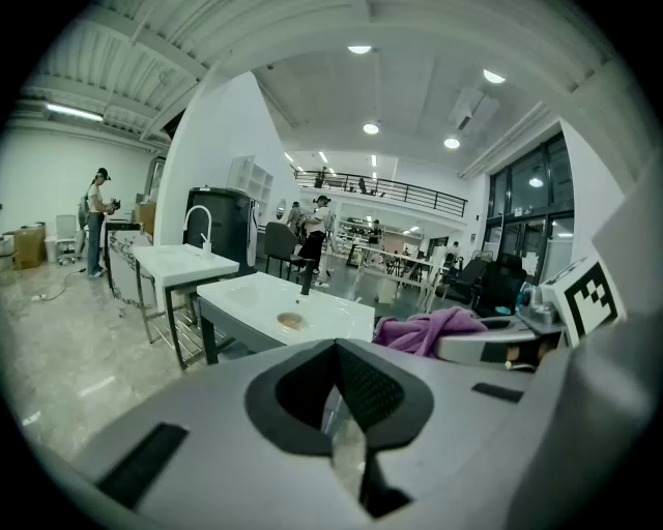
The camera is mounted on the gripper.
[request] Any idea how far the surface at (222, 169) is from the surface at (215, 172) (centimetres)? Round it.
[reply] 13 cm or so.
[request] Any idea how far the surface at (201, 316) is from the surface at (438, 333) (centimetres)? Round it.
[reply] 78 cm or so.
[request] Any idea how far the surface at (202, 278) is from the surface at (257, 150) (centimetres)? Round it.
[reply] 298 cm or so.
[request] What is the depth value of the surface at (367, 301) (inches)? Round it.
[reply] 82 in or so.
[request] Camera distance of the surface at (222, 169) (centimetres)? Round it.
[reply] Estimated at 191 cm.
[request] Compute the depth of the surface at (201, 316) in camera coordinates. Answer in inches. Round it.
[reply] Close to 21 in.
